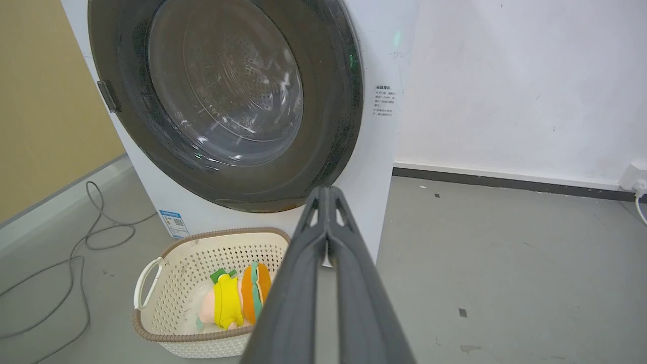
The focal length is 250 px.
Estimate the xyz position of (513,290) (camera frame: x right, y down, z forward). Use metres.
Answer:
(0.494, 0.285, 0.614)

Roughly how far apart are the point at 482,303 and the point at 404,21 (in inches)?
25.57

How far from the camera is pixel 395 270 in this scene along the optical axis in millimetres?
680

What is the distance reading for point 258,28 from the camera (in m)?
0.393

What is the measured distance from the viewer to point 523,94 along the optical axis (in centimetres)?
76.5

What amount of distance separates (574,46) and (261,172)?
941 millimetres

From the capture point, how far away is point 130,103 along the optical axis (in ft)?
1.533

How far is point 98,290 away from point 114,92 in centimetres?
54.5

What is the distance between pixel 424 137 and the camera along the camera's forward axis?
0.915 metres

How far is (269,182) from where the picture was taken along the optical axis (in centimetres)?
48.8

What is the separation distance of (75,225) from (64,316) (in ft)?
1.340

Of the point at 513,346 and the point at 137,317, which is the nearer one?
the point at 137,317

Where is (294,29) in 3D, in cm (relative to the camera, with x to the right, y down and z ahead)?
(-3.7, -20.6, 33.5)

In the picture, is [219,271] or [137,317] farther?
[219,271]

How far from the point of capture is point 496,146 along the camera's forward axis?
87.4cm

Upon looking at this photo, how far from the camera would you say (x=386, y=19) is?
0.321m

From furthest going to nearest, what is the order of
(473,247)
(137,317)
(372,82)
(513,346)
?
(473,247) → (513,346) → (137,317) → (372,82)
